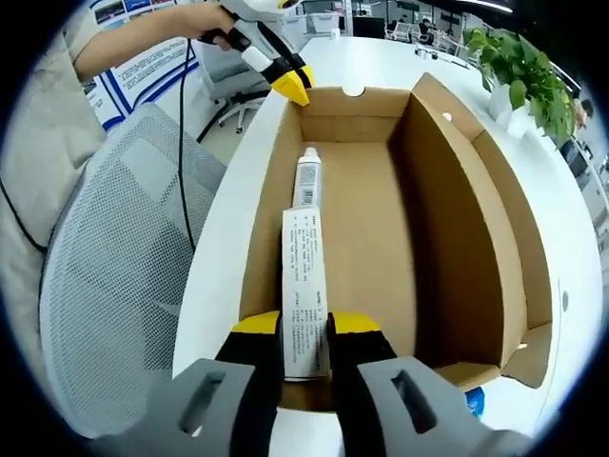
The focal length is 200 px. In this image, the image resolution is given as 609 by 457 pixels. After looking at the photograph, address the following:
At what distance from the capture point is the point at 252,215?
0.746 feet

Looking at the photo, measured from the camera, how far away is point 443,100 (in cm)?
18.4

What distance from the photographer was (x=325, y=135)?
0.256 metres

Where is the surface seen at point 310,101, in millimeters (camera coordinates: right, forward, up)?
(6, 211, 150)

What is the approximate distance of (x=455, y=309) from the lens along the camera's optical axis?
11.3cm

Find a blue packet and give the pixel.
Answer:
(471,400)

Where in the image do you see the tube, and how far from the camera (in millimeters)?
(304,182), 200 millimeters

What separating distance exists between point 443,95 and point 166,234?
412mm

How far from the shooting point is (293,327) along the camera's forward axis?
0.106 meters

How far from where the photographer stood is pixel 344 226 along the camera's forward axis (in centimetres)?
20.2

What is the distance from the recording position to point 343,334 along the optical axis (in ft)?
0.275

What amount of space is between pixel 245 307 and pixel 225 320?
9.2cm

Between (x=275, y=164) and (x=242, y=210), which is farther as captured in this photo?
(x=242, y=210)

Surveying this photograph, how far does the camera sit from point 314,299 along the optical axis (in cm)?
11.2

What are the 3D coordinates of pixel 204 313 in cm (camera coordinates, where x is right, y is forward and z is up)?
(-10.6, 17.5, -9.3)

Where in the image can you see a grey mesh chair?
[113,285]

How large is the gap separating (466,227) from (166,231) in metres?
0.316

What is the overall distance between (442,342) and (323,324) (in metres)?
0.112

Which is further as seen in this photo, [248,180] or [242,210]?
[248,180]

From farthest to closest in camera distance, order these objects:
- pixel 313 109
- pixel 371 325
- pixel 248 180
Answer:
pixel 248 180, pixel 313 109, pixel 371 325

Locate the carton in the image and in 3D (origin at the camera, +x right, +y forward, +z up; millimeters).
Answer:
(304, 275), at (-1, 120, -31)
